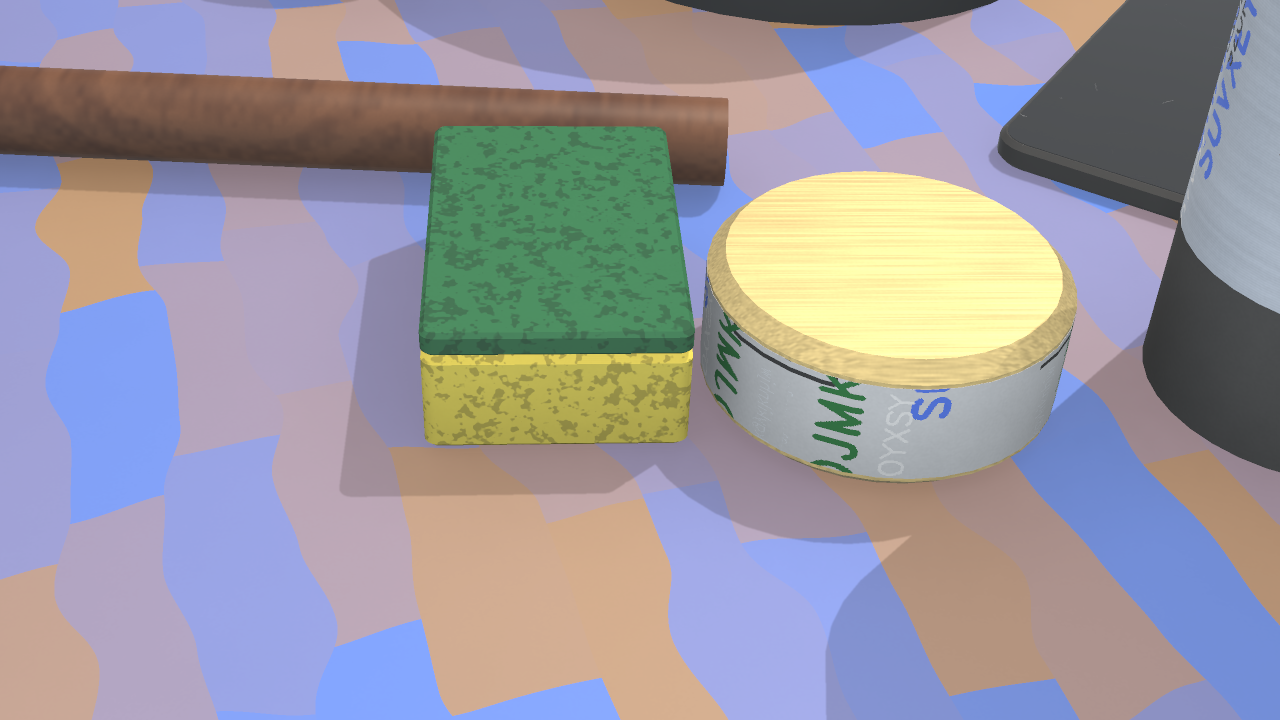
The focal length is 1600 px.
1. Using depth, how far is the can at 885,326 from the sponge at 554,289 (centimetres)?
7.3
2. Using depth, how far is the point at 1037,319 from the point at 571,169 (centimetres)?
12.1
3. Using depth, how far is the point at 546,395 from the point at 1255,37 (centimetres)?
16.8
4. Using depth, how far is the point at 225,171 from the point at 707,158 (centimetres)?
13.7
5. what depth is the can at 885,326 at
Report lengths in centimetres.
34.7
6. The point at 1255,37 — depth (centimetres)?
33.4
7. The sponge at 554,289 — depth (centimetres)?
35.8
